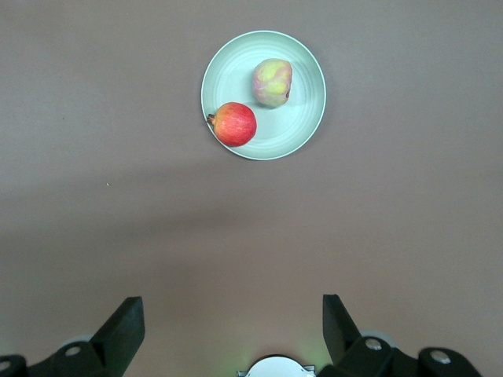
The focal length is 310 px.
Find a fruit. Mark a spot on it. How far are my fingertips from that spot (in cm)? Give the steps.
Where the fingertips would meet: at (233, 300), depth ~ 16.4 cm
Fruit: at (233, 122), depth ~ 51.0 cm
Ahead = object depth - fingertip depth = 51.0 - 16.4 = 34.6 cm
Right of the fingertips ~ -2.3 cm
Down from the fingertips ~ -17.3 cm
Straight-line distance = sqrt(ahead**2 + right**2 + down**2) = sqrt(34.6**2 + (-2.3)**2 + (-17.3)**2) = 38.8 cm
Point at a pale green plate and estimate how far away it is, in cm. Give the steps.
Position in the image: (287, 126)
Edge pixels: (229, 42), (300, 147)
Span in pixels = sqrt((300 - 229)**2 + (147 - 42)**2) = 127 px
Physical span ~ 22.4 cm
Depth = focal length * physical span / span in pixels = 310 * 22.4 / 127 = 54.7 cm
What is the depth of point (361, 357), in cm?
9.7
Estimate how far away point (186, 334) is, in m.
0.690
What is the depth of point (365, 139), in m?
0.585
